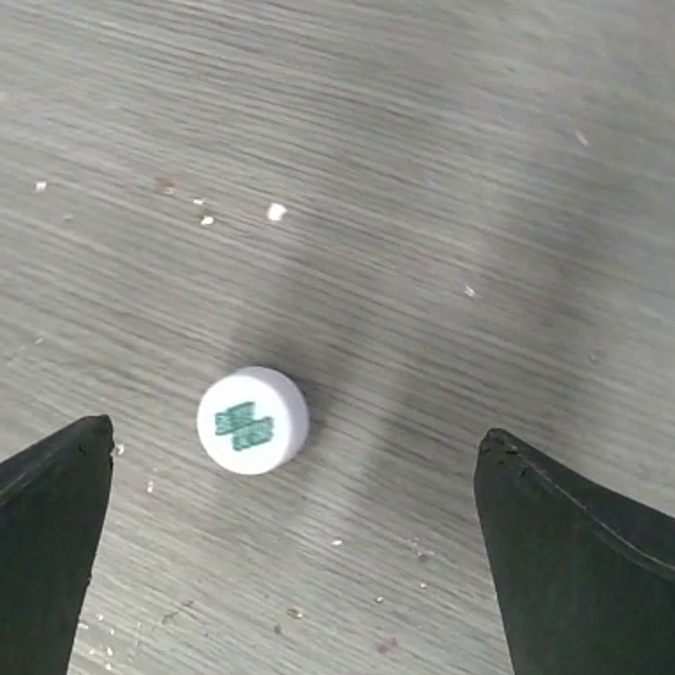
| the white cap L-R distance from jaws | left 0.011 m |
| tool tip to the white cap along axis | 0.030 m |
